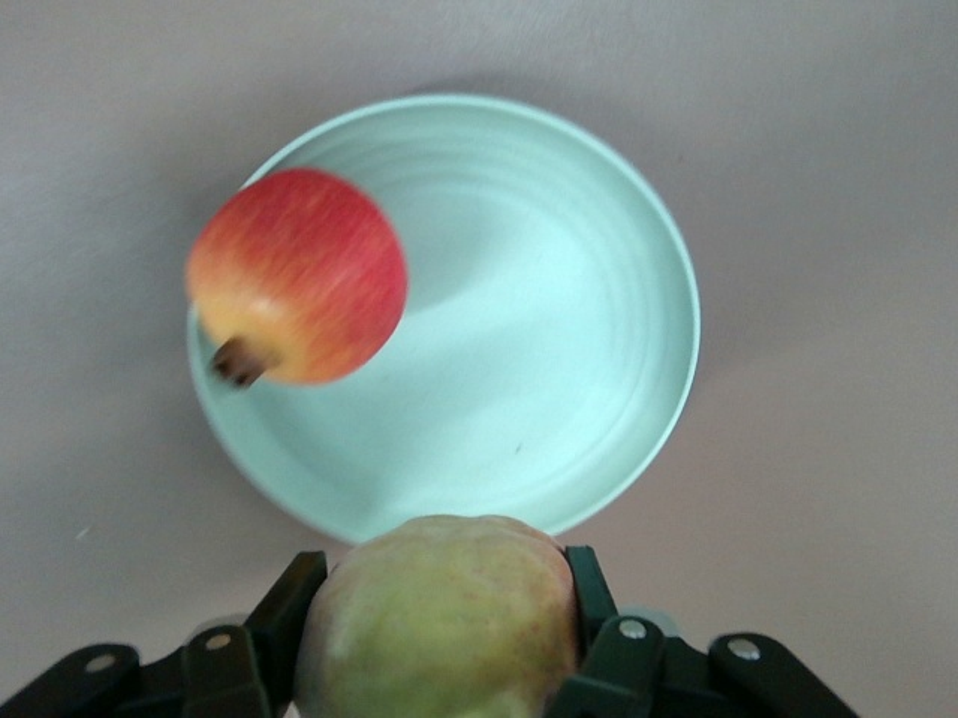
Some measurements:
gripper aperture needed for the fruit at x=297, y=265? [centimetres] Round it.
7cm

If I drew a straight line from the plate at x=527, y=388 to the fruit at x=297, y=265, how long would it be? [centimetres] Round it.
14cm

Need the farther of the plate and the fruit at x=297, y=265 from the camera.
the plate

